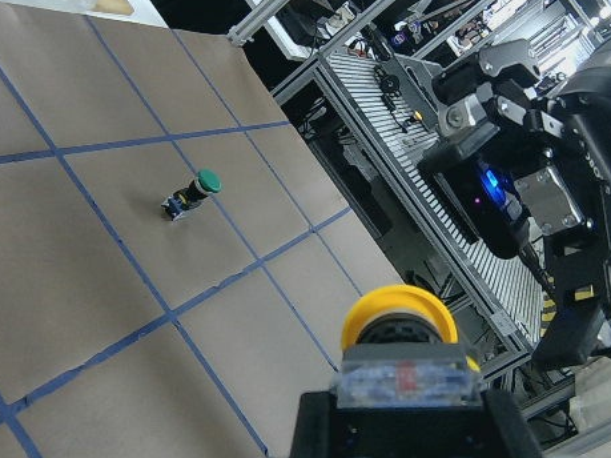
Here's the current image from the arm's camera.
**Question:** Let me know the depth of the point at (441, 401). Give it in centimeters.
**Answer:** Estimated at 14.0 centimeters.

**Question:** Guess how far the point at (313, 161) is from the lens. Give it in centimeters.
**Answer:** I'd say 138.0 centimeters.

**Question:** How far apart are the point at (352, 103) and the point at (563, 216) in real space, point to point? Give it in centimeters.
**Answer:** roughly 176.1 centimeters

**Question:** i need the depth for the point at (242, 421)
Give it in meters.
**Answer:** The camera is 0.748 meters from the point at (242, 421).

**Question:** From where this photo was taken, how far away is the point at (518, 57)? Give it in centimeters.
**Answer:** The depth is 29.6 centimeters.

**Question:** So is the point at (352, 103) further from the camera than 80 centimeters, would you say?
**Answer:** yes

